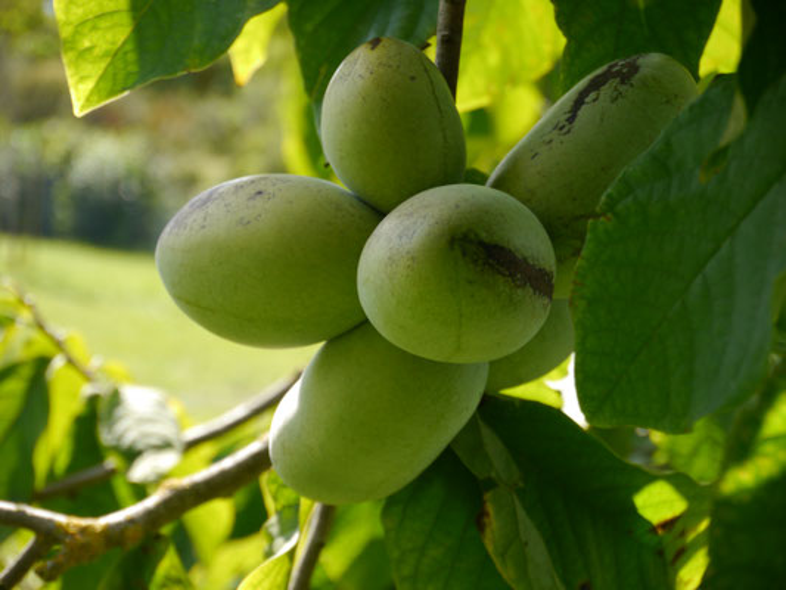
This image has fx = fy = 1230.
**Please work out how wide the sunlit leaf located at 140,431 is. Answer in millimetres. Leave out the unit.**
38

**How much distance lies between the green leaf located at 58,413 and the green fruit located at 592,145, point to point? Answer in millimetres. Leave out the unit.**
332

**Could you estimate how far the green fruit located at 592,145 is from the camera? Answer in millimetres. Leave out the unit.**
332

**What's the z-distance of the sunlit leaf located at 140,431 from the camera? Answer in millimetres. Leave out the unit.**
480

